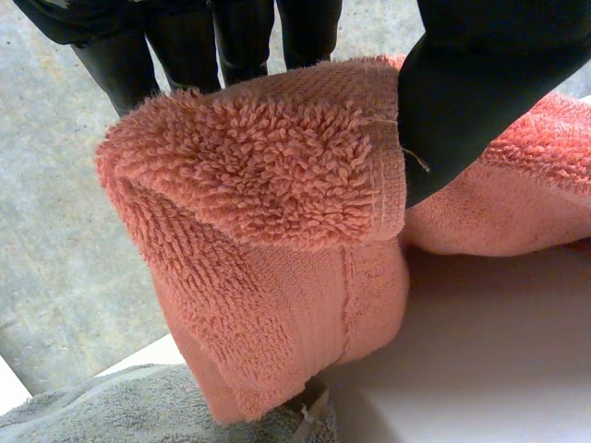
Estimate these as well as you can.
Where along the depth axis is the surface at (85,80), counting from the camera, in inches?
Approximately 20.9 in.
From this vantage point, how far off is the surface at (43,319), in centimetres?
Approximately 54.8 cm.
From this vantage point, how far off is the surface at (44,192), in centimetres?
Approximately 53.2 cm.
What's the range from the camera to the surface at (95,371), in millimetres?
Approximately 575 mm.
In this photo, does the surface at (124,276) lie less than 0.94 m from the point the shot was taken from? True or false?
True.
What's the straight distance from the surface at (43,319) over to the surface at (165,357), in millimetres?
Approximately 207 mm.
